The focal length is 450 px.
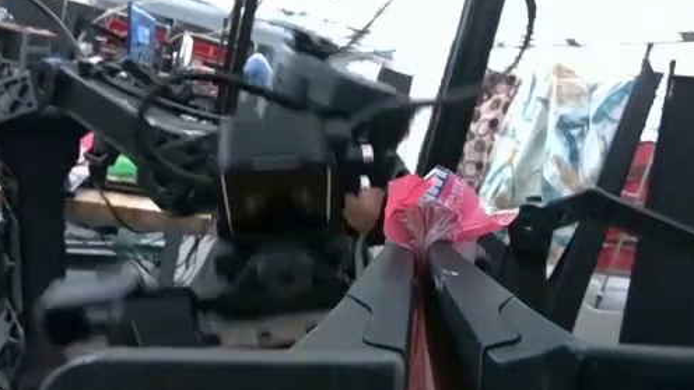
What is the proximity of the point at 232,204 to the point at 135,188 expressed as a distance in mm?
1472

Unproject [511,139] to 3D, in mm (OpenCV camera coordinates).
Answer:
(1058, -360, 2837)

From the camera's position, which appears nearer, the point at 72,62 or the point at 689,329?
the point at 72,62

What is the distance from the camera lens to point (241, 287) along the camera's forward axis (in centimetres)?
19.8

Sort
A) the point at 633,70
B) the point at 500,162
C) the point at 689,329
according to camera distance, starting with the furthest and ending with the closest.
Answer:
the point at 500,162 → the point at 633,70 → the point at 689,329

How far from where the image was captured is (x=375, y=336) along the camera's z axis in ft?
0.205

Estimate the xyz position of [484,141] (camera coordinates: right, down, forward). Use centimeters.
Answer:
(101.9, -39.2, 327.2)

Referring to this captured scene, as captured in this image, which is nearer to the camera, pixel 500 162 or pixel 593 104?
pixel 593 104

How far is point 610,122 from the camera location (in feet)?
6.782

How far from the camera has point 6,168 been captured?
1.358 feet

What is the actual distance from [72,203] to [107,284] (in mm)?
1374

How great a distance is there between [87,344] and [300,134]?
0.118 m

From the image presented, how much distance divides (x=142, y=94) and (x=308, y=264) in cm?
25.4

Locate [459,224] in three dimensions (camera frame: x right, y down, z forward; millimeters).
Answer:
(25, 6, 98)

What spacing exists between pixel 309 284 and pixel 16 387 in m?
0.386

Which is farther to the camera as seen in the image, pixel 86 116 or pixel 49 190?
pixel 49 190

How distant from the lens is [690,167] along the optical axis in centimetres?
148.4

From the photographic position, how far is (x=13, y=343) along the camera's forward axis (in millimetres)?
439

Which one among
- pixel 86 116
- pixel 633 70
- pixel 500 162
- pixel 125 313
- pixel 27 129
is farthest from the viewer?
pixel 500 162

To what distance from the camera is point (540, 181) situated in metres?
2.397

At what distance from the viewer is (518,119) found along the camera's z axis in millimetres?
2767

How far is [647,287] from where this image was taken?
1718mm

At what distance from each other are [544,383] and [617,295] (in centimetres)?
429.9
